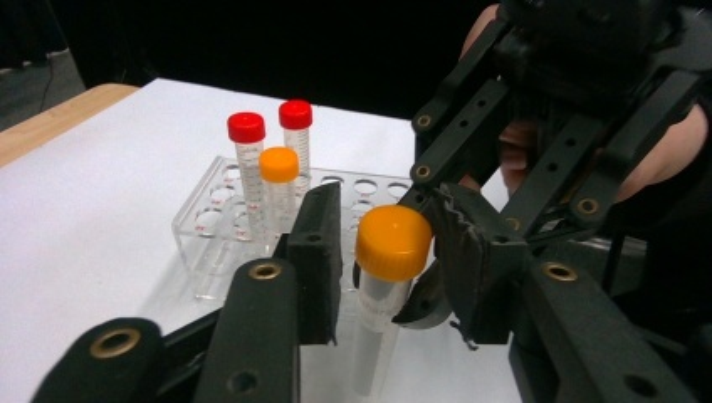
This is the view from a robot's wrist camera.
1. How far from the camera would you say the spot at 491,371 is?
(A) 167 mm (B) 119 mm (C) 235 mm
(C)
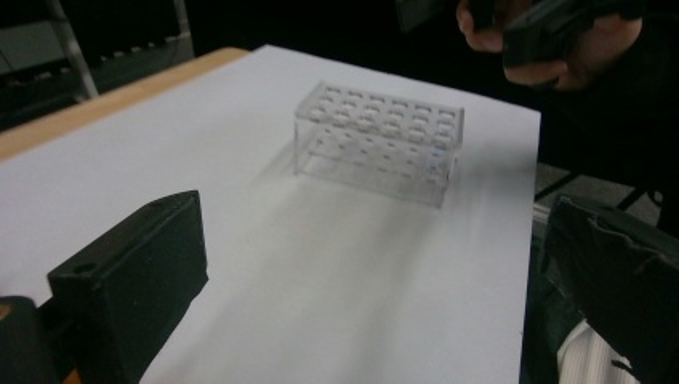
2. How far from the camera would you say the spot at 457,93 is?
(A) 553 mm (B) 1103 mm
(A)
